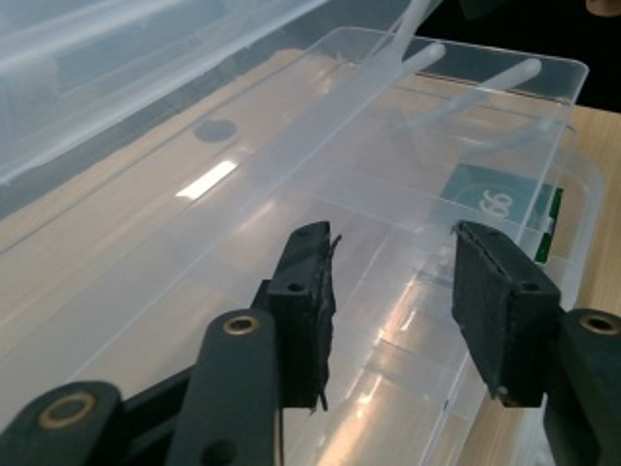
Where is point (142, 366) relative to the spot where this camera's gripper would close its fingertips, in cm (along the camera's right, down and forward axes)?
(-13.9, 8.7, 19.9)

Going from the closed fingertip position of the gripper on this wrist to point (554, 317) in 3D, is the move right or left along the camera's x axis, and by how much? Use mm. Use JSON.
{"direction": "right", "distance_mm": 25}

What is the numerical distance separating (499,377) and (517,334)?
11 millimetres

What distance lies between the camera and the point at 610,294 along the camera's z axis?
299 mm

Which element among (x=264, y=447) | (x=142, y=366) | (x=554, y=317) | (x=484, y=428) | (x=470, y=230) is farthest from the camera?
(x=142, y=366)

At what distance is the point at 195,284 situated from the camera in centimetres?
35.9

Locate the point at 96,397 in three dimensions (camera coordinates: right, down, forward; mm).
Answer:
(-29, 23, 61)

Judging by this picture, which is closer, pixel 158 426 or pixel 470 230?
pixel 158 426

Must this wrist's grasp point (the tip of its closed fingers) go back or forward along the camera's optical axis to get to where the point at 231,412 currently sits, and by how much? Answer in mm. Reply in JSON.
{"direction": "back", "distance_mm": 57}

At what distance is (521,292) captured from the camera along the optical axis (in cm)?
7.4

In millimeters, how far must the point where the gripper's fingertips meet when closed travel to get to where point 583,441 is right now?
59

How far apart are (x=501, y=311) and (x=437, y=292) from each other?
0.249m

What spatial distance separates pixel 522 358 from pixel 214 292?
0.298 meters

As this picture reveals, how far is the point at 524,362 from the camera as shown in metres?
0.078

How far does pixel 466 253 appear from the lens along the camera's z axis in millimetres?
106

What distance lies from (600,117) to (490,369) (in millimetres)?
522

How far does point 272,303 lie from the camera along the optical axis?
7.8 centimetres

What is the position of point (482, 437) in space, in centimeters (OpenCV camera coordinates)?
(10.3, 12.3, 24.3)

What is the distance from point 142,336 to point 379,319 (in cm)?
17.8

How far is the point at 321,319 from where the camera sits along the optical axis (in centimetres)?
8.5

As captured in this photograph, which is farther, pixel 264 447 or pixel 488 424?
pixel 488 424

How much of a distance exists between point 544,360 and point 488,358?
1.2 centimetres

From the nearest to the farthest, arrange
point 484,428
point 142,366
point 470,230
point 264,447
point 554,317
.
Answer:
point 264,447
point 554,317
point 470,230
point 484,428
point 142,366

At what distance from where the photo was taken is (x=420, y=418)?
0.256 m

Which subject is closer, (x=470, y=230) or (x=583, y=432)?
(x=583, y=432)

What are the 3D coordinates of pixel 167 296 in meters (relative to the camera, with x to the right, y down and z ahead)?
(-0.114, 0.051, 0.354)

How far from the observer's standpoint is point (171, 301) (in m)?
0.349
